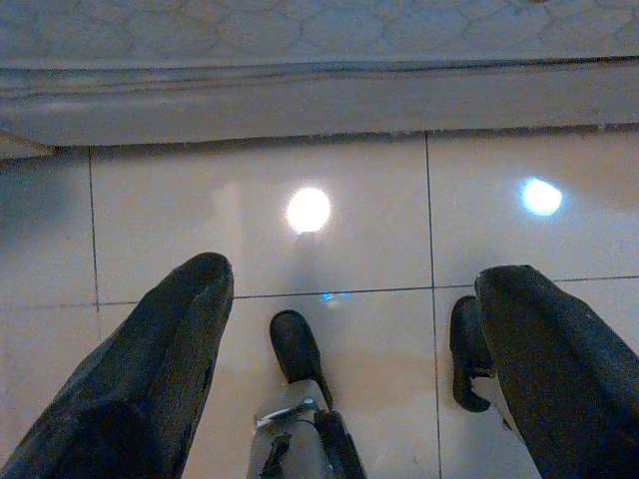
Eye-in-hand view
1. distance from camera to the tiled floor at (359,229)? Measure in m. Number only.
0.676
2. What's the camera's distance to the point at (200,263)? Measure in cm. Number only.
9.6
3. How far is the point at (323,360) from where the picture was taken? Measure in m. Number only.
0.686
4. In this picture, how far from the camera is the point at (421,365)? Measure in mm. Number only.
688
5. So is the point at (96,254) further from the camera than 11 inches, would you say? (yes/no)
Yes.
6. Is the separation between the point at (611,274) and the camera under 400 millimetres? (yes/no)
No.
